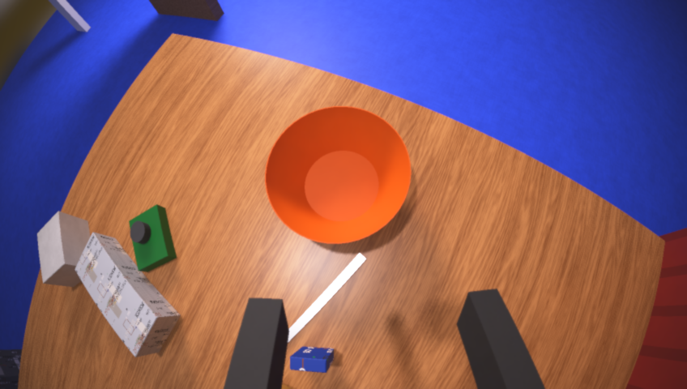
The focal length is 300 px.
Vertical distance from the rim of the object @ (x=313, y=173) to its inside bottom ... 4.7 centimeters
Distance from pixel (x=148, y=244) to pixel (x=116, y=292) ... 7.6 centimeters
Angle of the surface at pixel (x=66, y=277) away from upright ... 0 deg
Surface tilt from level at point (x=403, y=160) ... 62 deg
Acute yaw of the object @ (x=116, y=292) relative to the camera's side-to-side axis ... 34 deg
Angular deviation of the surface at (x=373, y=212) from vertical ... 35 deg
